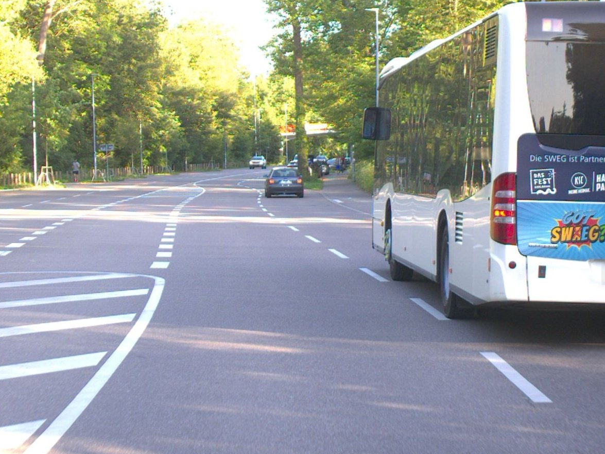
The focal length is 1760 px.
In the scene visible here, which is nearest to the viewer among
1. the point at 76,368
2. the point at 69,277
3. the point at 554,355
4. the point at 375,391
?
the point at 375,391

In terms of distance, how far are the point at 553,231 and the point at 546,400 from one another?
7.90 ft

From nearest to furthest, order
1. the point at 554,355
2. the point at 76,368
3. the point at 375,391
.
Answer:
the point at 375,391, the point at 76,368, the point at 554,355

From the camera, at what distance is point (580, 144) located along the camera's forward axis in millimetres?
13673

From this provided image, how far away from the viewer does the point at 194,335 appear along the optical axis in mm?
15477

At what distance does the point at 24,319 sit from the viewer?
16.9 m

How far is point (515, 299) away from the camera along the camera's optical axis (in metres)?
13.9

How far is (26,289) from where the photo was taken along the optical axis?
20624 millimetres

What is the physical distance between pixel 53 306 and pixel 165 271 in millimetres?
5828

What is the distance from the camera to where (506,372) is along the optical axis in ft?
42.7

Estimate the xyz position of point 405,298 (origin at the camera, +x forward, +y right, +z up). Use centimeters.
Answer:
(2010, 117, -81)

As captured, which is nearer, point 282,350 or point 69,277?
point 282,350

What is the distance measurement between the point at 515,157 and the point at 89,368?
3771mm

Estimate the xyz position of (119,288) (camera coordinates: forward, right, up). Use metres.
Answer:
(20.84, -2.17, -0.72)

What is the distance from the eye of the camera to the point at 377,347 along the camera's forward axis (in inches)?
580

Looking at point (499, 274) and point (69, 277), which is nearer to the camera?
point (499, 274)

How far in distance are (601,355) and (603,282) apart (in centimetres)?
81

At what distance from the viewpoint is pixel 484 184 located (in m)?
15.9

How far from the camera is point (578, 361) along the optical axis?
1384cm

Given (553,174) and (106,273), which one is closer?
(553,174)

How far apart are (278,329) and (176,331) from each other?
0.96m

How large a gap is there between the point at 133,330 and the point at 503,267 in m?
3.50

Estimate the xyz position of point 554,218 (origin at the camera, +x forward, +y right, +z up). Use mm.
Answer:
(13724, 1956, 64)
